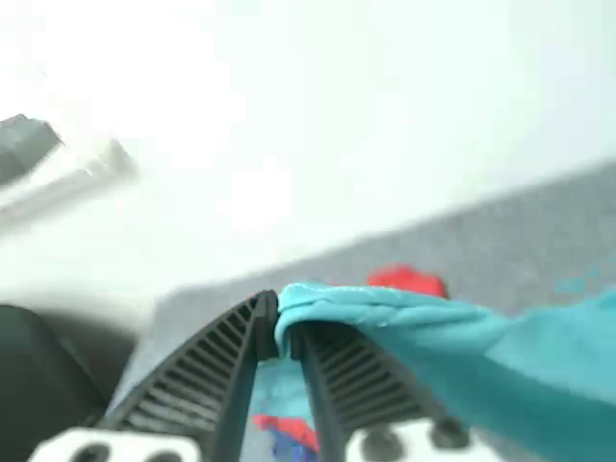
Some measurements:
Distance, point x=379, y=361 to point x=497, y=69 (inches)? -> 17.9 in
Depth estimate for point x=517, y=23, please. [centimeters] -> 43.0 cm
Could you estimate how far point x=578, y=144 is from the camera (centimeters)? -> 51.8 cm
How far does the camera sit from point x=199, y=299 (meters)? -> 0.634 m
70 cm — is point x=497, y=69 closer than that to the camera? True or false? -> True
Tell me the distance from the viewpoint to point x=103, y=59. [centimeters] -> 44.8 cm
